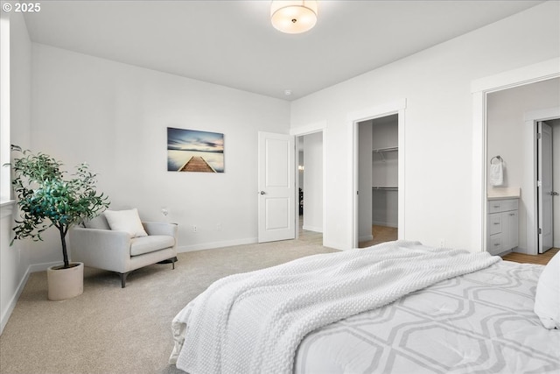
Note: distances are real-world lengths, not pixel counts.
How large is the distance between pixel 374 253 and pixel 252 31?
2779 millimetres

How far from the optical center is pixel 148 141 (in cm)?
444

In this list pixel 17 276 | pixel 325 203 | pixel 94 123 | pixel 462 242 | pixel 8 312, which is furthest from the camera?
pixel 325 203

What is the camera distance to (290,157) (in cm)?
590

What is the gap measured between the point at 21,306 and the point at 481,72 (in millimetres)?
5086

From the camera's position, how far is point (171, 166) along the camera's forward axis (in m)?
4.63

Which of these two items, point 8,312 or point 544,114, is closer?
point 8,312

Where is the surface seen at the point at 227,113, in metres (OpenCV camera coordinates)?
(-0.92, -1.30, 5.22)

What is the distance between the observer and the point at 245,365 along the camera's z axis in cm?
109

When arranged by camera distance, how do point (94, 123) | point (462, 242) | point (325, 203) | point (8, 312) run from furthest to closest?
point (325, 203) > point (94, 123) > point (462, 242) > point (8, 312)

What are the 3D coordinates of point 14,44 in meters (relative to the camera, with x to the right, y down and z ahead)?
(-2.50, -1.34, 2.79)

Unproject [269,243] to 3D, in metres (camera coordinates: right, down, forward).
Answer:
(-0.18, 1.04, 5.41)

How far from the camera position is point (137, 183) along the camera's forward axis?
4332 millimetres

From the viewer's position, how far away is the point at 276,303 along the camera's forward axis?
1.15 meters

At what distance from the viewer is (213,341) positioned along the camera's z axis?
126 centimetres

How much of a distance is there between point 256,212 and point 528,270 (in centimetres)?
431

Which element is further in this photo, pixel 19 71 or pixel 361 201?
pixel 361 201

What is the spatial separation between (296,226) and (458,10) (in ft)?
13.9

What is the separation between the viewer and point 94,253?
3.22m

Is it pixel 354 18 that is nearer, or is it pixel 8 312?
pixel 8 312

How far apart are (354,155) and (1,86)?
13.8ft

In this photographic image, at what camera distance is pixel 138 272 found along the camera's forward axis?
11.9 ft

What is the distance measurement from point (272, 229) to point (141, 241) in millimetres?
2687
